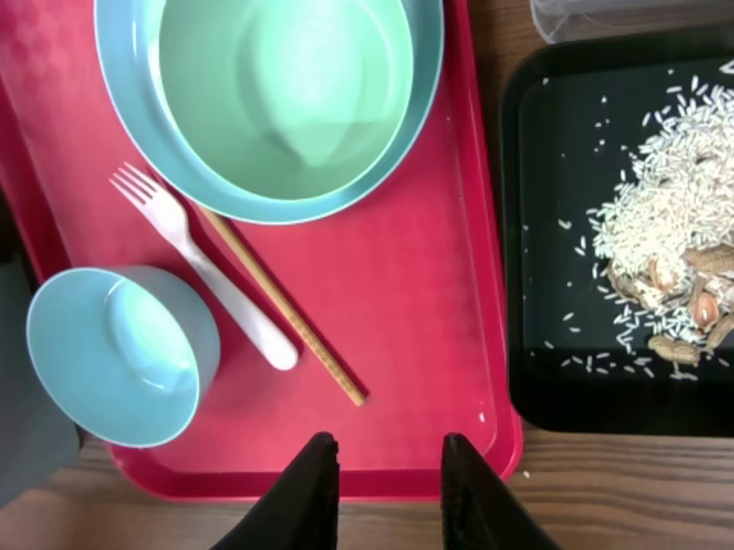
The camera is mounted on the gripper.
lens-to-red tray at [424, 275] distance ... 28.6 cm
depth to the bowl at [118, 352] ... 35.8 cm
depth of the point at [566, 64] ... 22.6 cm
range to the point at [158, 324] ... 34.5 cm
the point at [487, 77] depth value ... 24.6 cm
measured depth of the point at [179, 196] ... 30.9 cm
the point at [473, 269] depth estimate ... 27.8 cm
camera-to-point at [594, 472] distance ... 30.1 cm
